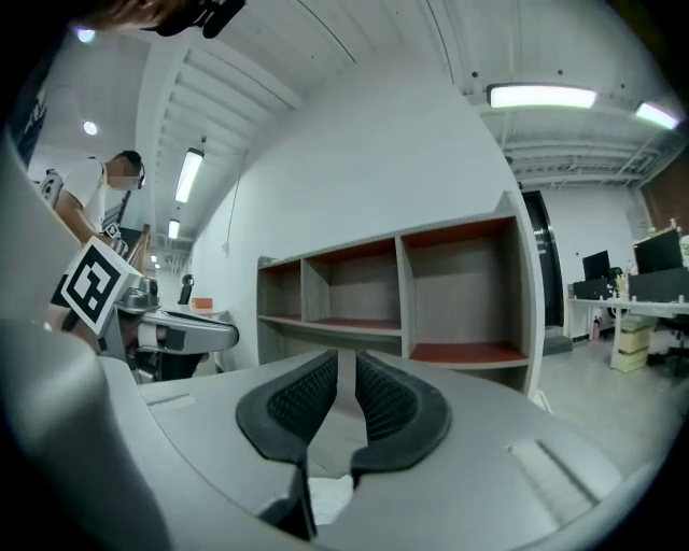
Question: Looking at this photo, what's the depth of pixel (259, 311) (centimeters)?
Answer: I'd estimate 65.1 centimeters.

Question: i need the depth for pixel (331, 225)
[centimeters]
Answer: Looks like 63.3 centimeters.

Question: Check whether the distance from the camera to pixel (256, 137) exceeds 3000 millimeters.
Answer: No.

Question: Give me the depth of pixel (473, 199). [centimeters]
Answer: Depth: 35.8 centimeters.

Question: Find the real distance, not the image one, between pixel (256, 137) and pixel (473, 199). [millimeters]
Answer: About 2264 millimeters apart.

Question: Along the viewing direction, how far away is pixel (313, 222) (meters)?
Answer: Roughly 0.693 meters from the viewpoint.

